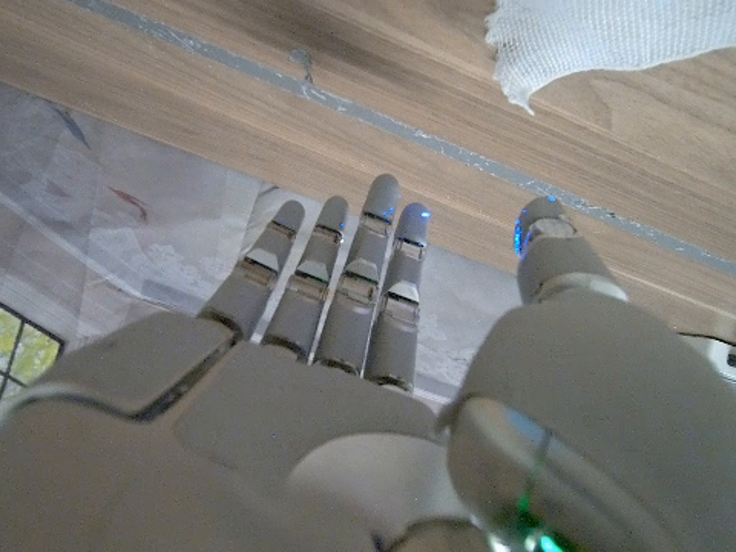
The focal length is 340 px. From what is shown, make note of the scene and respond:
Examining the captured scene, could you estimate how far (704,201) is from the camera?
0.228m

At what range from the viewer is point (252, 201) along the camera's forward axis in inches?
18.94

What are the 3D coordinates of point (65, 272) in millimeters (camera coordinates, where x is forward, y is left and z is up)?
(421, 387, 4)

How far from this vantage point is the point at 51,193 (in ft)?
1.392

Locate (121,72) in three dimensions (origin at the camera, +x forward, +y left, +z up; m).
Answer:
(0.297, 0.216, 0.164)

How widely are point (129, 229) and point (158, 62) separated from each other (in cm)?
25.3

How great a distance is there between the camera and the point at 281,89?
249 mm

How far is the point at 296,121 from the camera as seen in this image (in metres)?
0.289

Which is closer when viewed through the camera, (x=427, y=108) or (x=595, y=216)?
(x=427, y=108)

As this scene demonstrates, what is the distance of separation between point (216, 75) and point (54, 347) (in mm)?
399

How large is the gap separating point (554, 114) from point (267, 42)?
0.554 ft

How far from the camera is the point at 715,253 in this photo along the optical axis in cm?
29.1

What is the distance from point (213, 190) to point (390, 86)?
13.52 inches

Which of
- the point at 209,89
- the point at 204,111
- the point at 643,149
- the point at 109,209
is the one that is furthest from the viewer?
the point at 109,209

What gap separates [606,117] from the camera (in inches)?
7.28

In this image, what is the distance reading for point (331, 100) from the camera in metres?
0.243

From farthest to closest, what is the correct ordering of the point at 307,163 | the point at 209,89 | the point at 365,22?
the point at 307,163
the point at 209,89
the point at 365,22

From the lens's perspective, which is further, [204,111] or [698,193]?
[204,111]

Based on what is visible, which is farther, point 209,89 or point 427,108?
point 209,89

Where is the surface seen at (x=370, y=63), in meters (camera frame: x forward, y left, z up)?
(0.196, -0.001, 0.110)

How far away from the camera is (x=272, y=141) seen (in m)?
0.341

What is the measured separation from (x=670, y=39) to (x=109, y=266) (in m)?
0.543

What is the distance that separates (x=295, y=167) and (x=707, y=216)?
359mm
